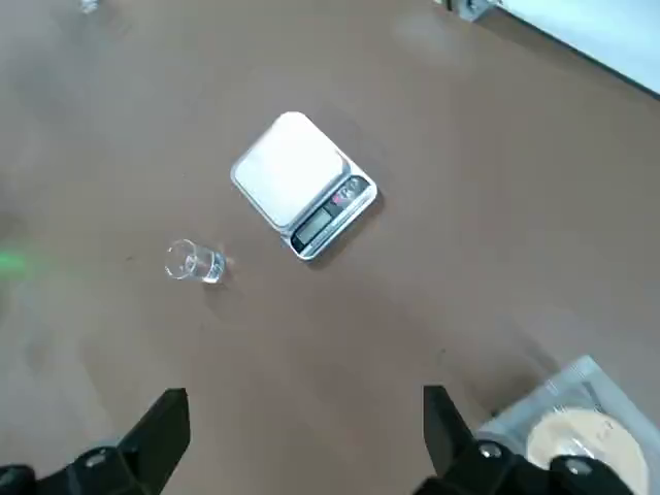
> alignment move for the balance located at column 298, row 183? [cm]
Left: 4.0 cm, up: 10.0 cm.
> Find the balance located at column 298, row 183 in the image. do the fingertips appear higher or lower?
Lower.
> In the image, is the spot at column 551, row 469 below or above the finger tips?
Below.
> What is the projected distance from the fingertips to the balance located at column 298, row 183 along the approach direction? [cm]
43.4 cm.
